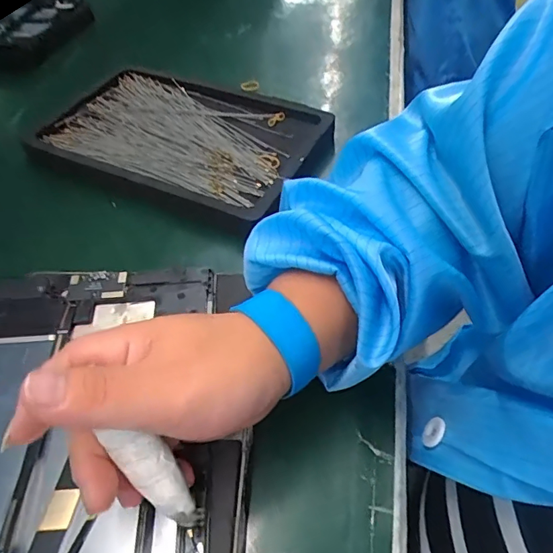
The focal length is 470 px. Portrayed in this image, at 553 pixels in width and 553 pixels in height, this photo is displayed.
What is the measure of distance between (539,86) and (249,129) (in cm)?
27.1

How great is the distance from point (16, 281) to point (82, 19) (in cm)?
43.1

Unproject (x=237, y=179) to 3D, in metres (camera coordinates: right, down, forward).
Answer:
(-0.032, -0.079, 0.382)

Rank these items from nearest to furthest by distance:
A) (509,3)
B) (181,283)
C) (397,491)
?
1. (397,491)
2. (181,283)
3. (509,3)

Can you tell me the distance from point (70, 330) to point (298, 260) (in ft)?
0.495

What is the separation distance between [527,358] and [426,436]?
106 millimetres

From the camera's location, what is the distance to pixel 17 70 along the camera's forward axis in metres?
0.565

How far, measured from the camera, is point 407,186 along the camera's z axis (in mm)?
253

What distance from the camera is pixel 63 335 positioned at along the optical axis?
11.00 inches

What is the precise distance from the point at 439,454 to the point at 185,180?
26.9 cm

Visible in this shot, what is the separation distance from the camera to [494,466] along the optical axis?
24.1 centimetres

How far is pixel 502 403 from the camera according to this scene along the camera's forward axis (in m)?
0.251

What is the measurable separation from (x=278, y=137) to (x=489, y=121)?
0.751 ft

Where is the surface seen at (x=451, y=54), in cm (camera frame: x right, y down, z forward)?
(31.3, -39.7, 84.1)

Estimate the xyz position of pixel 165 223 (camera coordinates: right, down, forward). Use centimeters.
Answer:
(-8.8, -4.2, 37.2)

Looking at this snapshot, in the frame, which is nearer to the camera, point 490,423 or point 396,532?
point 396,532

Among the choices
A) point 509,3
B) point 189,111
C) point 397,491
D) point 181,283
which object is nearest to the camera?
point 397,491

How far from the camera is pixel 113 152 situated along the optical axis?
0.407m

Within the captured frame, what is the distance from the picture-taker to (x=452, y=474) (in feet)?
0.887

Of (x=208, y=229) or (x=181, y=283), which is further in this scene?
(x=208, y=229)

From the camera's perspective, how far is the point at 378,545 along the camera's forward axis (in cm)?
22.9

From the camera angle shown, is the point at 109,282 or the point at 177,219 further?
the point at 177,219

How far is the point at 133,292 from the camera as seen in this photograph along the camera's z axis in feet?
0.984
